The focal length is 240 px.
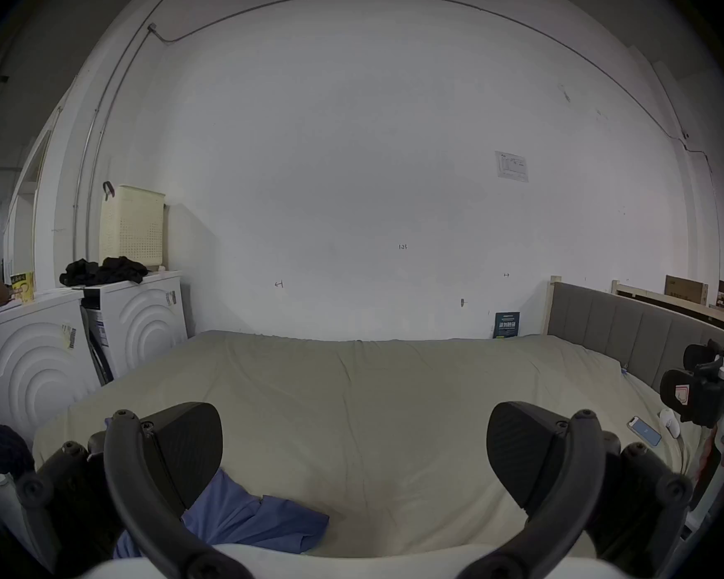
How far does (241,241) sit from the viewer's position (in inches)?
46.35

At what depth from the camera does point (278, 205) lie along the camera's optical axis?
1146mm

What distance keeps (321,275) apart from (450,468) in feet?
3.315

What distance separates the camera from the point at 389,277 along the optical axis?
1.191 metres

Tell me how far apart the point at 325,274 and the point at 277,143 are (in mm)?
792

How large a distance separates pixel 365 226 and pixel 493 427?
3.746 feet

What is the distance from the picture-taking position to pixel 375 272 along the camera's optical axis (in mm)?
1189

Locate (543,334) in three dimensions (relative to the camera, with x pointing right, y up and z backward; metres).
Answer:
(1.124, -0.275, -1.166)

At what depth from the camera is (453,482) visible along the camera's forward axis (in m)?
0.340

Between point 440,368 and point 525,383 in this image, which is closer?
point 525,383

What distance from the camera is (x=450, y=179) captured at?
1.107 meters

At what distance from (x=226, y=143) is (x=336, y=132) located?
678mm

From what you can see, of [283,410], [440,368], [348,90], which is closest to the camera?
[283,410]

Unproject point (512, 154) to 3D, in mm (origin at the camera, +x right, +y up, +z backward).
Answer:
(893, 793, -1063)

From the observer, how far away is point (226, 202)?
1.143 metres

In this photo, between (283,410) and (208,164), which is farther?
(208,164)

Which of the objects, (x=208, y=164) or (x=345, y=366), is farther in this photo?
(x=208, y=164)

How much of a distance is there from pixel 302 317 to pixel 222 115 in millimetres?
1391

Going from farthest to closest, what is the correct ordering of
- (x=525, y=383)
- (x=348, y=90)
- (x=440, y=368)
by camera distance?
(x=348, y=90) > (x=440, y=368) > (x=525, y=383)

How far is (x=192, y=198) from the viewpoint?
1139 mm

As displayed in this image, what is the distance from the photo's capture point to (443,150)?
3.545 feet

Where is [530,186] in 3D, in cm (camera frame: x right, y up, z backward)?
(100.9, 61.3, -108.9)

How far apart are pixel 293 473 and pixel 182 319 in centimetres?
117.9
